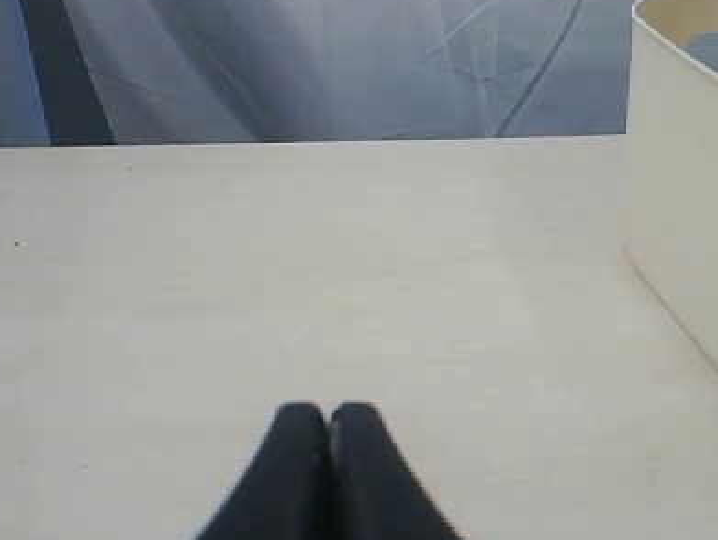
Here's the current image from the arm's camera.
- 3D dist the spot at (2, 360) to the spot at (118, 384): 68 millimetres.
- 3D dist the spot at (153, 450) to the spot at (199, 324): 95 millimetres.
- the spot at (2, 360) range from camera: 459 millimetres.
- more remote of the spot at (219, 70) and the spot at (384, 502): The spot at (219, 70).
